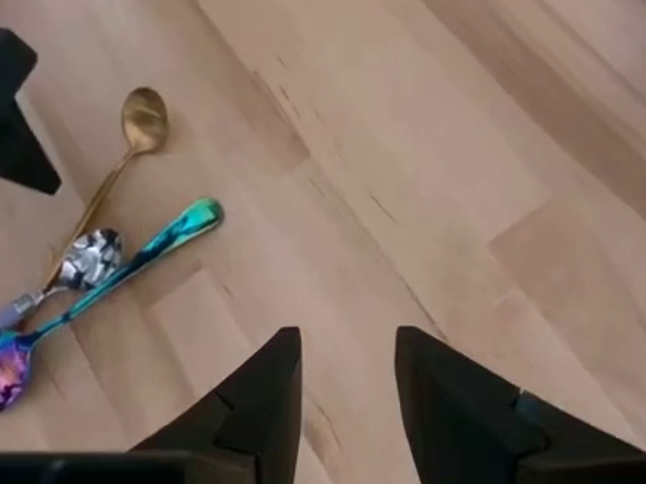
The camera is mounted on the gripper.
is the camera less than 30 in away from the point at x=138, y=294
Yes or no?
Yes
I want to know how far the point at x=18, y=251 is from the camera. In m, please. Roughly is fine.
0.34 m
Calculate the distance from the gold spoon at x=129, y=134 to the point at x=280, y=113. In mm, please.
99 mm
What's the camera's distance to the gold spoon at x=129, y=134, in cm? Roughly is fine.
33 cm
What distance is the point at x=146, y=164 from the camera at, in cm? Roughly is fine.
33 cm
